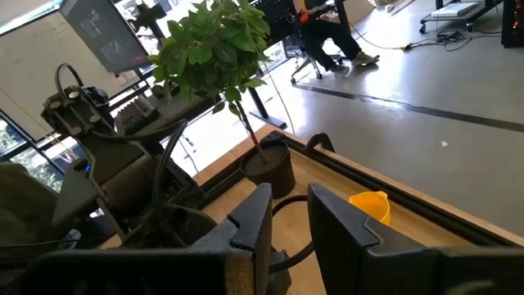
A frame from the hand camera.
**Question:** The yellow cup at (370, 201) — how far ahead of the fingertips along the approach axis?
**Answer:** 32.0 centimeters

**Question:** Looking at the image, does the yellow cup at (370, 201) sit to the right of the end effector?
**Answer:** Yes

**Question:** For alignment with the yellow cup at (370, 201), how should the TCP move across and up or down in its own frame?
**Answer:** Right by 17.6 centimeters; down by 20.2 centimeters

